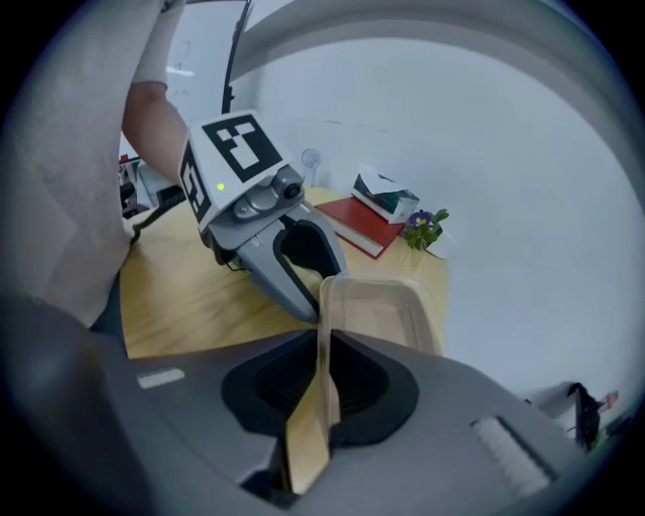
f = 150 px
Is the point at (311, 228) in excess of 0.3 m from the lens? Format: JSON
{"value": false}
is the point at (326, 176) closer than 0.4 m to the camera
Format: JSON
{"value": false}
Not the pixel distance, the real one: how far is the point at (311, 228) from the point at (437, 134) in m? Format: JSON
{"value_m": 0.435}
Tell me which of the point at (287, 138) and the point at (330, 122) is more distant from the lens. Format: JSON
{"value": "point at (287, 138)"}
